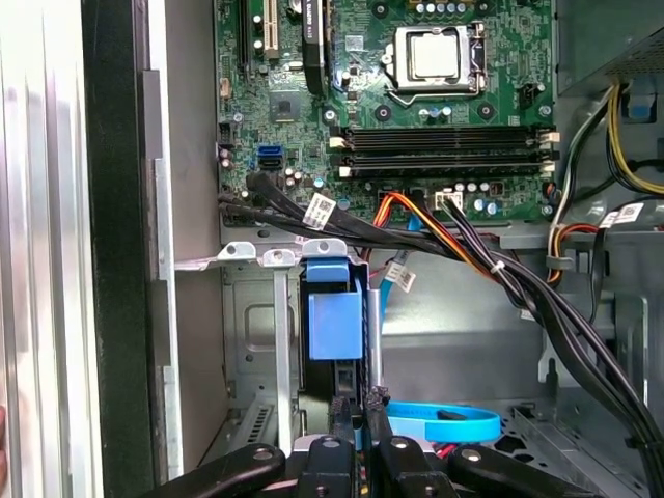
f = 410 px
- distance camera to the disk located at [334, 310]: 16.2 centimeters.
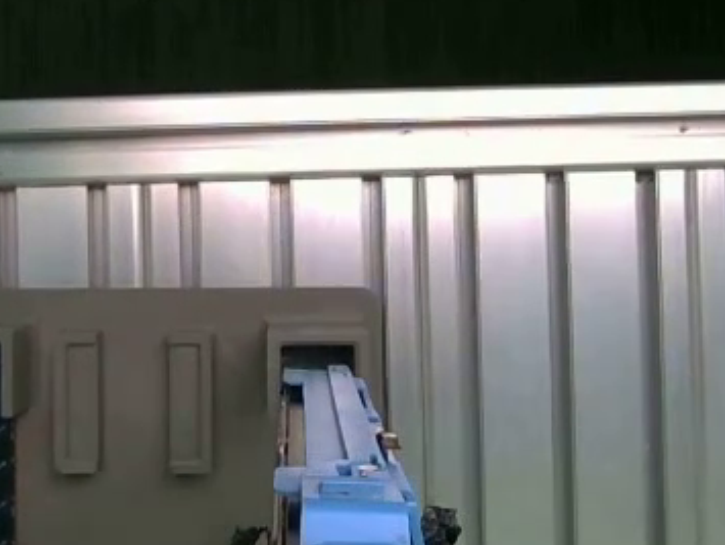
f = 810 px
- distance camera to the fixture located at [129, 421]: 33.4 centimeters.
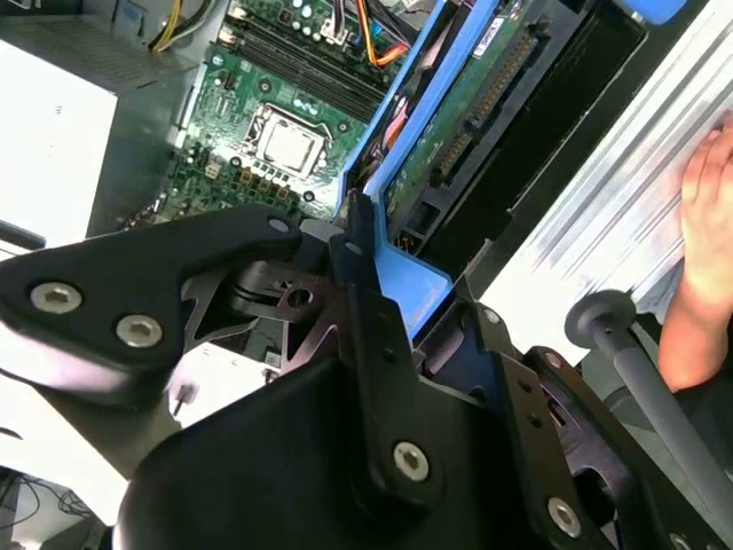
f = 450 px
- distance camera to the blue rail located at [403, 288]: 13.5 centimeters.
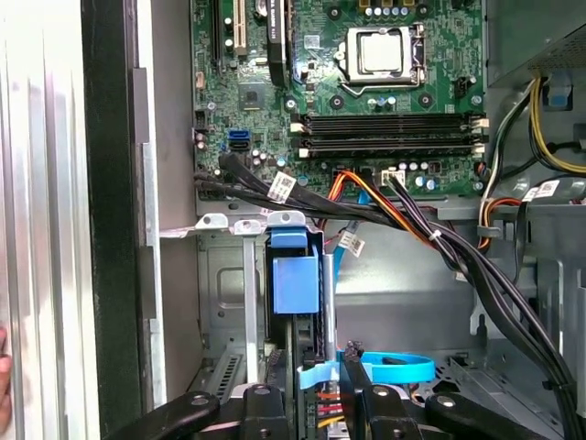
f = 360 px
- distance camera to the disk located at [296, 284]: 16.8 centimeters.
